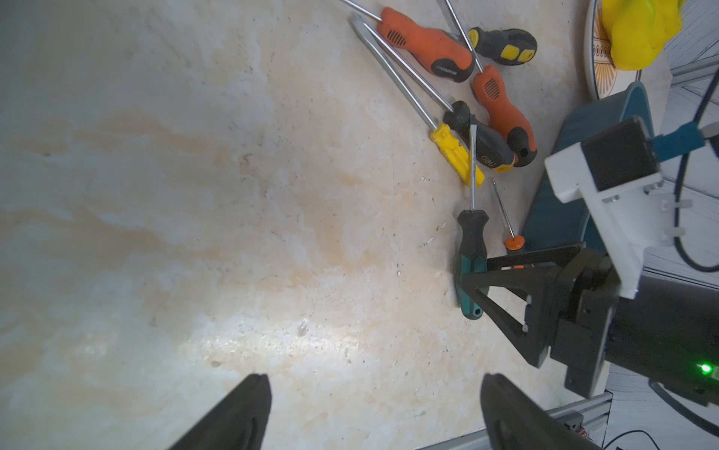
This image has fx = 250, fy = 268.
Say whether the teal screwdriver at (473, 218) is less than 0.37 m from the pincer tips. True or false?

True.

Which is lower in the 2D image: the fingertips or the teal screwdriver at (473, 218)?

The fingertips.

